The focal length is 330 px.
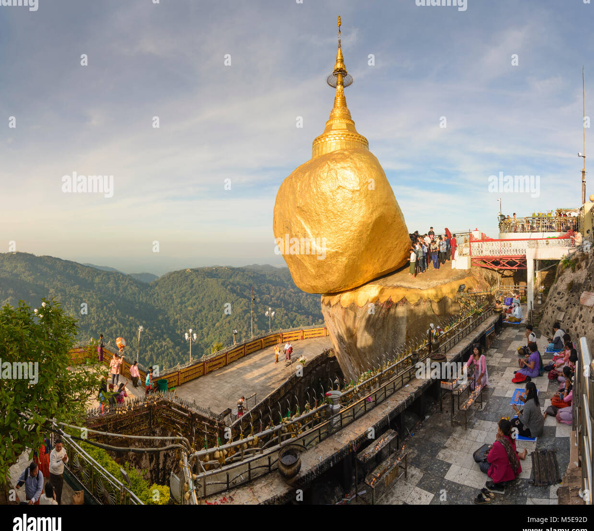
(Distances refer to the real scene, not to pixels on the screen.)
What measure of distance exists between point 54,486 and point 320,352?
61.8 ft

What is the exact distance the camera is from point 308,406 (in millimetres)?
7426

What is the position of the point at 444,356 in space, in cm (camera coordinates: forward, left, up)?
(962, -435, -268)

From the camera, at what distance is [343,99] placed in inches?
790

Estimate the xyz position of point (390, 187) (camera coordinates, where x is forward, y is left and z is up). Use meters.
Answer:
(15.78, -4.49, 3.73)

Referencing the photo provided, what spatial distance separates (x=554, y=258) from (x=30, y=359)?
913 inches

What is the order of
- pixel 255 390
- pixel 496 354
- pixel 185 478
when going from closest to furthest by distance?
pixel 185 478 → pixel 496 354 → pixel 255 390

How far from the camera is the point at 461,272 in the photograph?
53.1 feet

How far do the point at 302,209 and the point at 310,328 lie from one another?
1552cm

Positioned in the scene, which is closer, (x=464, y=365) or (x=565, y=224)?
(x=464, y=365)

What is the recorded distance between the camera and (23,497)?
6.96 metres

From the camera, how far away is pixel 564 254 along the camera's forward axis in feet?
59.8

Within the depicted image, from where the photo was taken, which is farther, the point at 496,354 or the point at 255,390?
the point at 255,390

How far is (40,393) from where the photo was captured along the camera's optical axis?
5708 mm

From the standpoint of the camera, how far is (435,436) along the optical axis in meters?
7.65

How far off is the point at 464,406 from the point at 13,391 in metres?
8.99

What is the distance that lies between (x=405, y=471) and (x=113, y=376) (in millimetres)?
15202

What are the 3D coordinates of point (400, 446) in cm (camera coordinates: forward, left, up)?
(746, -238, -413)

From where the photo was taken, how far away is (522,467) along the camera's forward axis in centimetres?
619

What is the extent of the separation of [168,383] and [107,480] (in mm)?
12436

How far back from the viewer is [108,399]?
14926 mm

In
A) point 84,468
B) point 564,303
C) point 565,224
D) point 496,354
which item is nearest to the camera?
point 84,468

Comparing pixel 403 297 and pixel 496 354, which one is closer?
pixel 496 354
